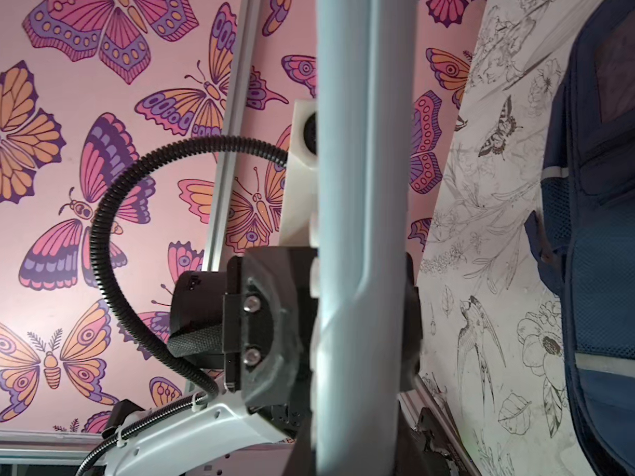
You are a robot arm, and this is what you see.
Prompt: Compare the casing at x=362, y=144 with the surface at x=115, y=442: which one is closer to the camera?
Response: the casing at x=362, y=144

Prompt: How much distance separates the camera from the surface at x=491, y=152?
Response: 49.6 centimetres

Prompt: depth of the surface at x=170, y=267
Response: 68.7 centimetres

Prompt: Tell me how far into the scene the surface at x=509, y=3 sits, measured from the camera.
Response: 50.7 centimetres

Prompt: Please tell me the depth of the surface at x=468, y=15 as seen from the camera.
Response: 64.1 centimetres

